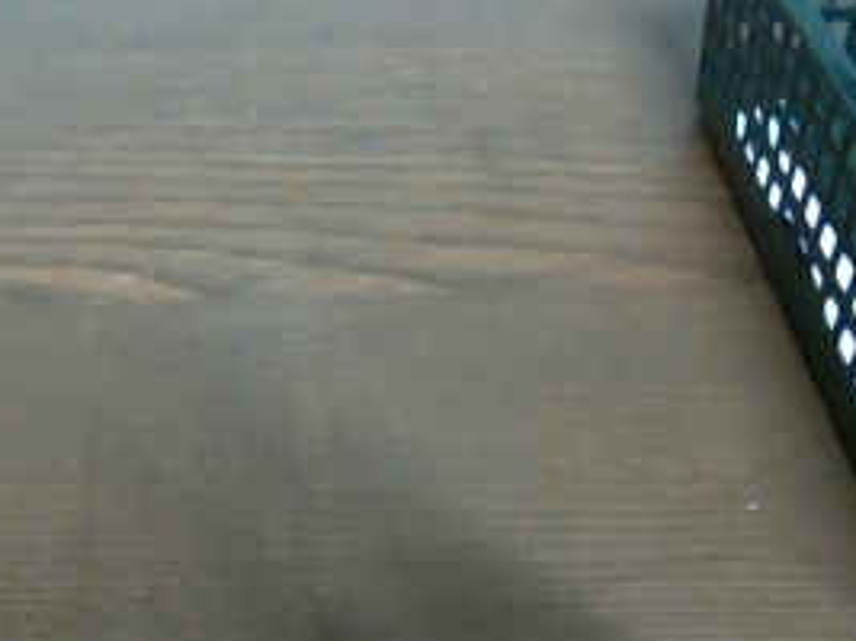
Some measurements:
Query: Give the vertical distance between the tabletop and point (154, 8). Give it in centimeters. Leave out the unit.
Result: 0.0
